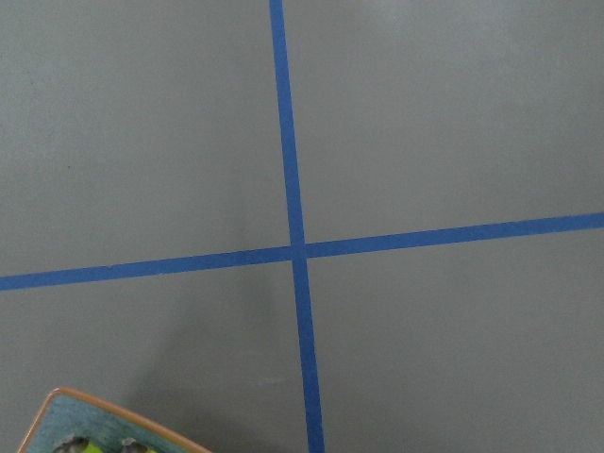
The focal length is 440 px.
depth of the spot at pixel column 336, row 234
0.300 metres.
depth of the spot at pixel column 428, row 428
0.271 metres.
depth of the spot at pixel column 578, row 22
0.316 metres.
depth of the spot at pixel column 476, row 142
0.304 metres.
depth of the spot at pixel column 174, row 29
0.343 metres.
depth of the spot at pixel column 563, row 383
0.270 metres.
